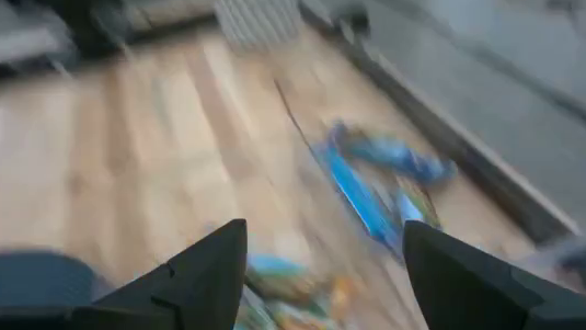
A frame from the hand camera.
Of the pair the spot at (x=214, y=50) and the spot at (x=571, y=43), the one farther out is the spot at (x=571, y=43).
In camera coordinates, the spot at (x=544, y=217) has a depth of 31 cm.
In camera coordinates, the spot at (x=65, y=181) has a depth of 40 cm.
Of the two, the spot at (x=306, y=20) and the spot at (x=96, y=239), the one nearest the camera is the spot at (x=96, y=239).
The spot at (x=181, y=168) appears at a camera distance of 40 cm.
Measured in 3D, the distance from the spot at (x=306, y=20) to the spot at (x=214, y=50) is 18 cm.
